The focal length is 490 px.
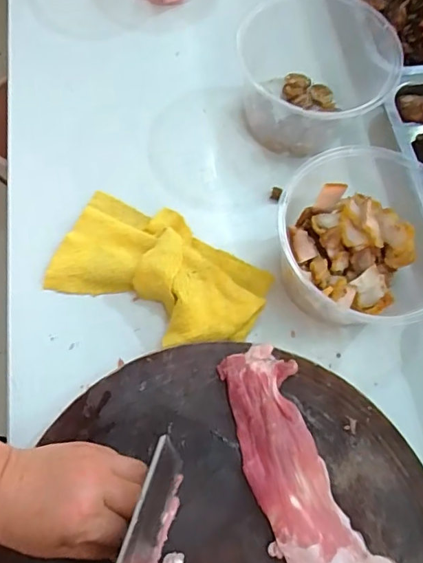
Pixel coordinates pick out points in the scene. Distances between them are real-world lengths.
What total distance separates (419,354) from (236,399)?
0.203m

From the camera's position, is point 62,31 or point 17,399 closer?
point 17,399

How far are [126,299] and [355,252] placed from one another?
0.237 meters

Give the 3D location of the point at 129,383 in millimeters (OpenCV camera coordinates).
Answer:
(-73, 91, 438)

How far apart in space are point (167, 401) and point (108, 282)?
13.8cm

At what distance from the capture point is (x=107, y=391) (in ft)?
1.422

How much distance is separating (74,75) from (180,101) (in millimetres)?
146

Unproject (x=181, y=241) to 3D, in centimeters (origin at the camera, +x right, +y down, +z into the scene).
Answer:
(-3.1, -4.0, 49.4)

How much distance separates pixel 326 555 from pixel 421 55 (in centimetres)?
55.4

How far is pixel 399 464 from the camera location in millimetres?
434

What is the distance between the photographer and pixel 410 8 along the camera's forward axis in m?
0.603

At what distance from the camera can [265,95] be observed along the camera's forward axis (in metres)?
0.576

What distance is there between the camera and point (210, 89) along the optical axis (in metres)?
0.598

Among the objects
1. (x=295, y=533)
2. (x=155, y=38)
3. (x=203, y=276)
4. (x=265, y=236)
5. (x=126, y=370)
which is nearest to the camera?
(x=295, y=533)

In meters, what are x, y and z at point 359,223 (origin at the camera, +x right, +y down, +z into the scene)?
(0.148, -0.058, 0.496)

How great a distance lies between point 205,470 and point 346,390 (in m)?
0.144

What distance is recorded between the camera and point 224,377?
438mm

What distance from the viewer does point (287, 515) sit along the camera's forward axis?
401 mm

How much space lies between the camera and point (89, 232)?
1.680 feet

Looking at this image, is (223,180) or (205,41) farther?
(205,41)

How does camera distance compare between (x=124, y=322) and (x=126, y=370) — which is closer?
(x=126, y=370)

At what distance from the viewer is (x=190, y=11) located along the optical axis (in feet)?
2.144

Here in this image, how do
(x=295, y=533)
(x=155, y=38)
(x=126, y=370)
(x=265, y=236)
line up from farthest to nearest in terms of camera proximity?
1. (x=155, y=38)
2. (x=265, y=236)
3. (x=126, y=370)
4. (x=295, y=533)
